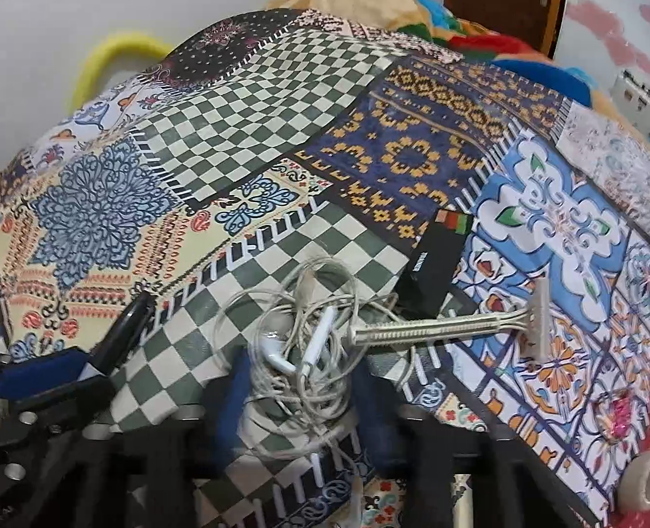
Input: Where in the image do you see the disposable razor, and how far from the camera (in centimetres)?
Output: x=452, y=327, 13.4 cm
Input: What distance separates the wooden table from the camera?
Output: Not in the image.
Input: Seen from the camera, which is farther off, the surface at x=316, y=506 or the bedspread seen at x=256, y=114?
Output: The bedspread seen at x=256, y=114.
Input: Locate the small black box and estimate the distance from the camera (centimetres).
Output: x=435, y=266, 15.5 cm
